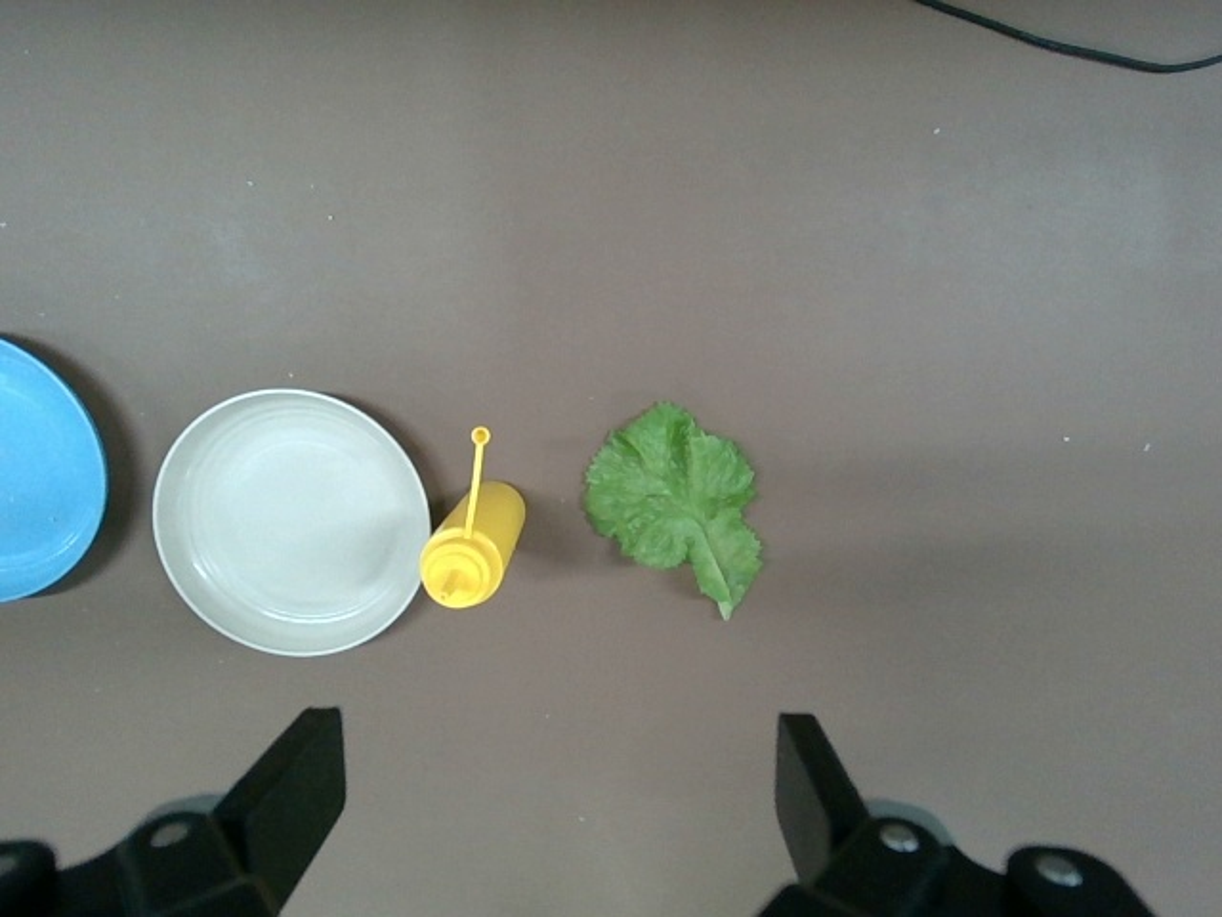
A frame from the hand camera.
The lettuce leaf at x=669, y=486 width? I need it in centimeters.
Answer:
I'd put it at 14.3 cm.
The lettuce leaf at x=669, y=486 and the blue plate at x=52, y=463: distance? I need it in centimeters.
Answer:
Best guess: 44.4 cm.
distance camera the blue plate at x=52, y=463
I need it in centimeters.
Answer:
Approximately 52.5 cm.
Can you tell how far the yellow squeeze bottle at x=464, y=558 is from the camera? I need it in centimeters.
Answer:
40.6 cm, roughly.
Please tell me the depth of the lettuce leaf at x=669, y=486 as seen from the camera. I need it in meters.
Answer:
Roughly 0.546 m.
